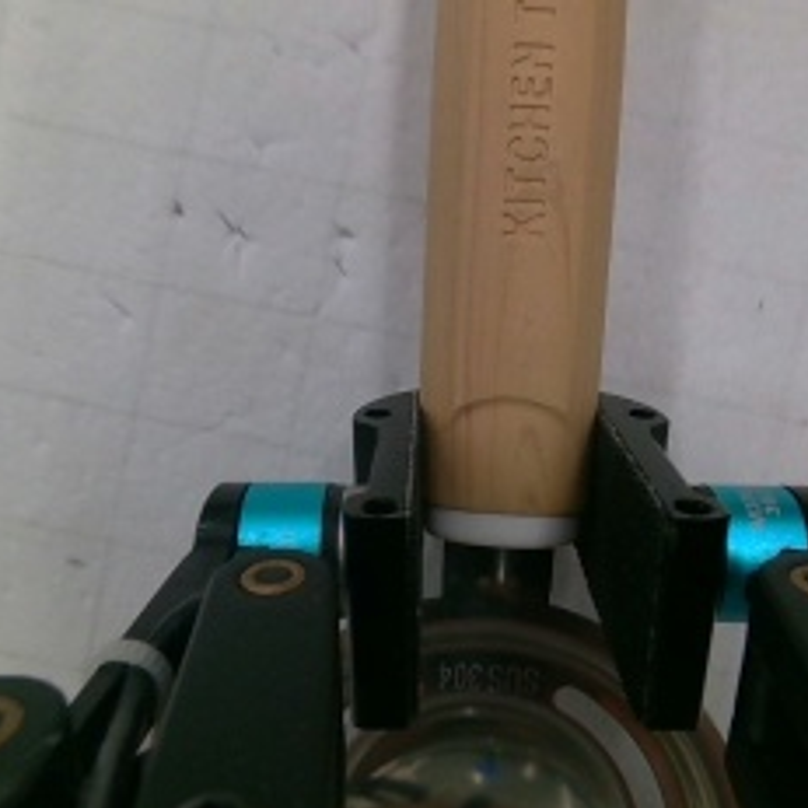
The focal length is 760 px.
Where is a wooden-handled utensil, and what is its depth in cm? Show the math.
Pixel: (519, 211)
Edge pixels: (424, 267), (605, 276)
Span in pixels = sqrt((605 - 424)^2 + (276 - 267)^2) = 181 px
Real span ≈ 1.9 cm
Distance from the camera = focal length * real span / span in pixels = 760 * 1.9 / 181 = 8.0 cm
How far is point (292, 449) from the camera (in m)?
0.114
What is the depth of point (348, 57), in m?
0.112
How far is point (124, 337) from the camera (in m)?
0.113
